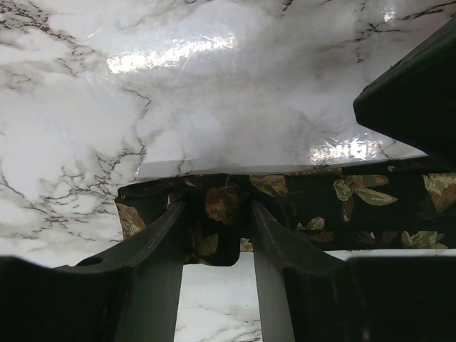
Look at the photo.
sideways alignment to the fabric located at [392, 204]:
94 millimetres right
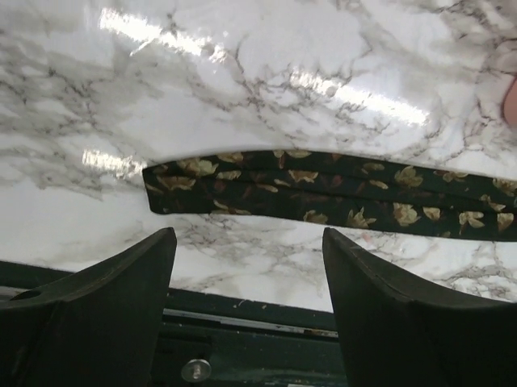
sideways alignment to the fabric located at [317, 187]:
57 millimetres right
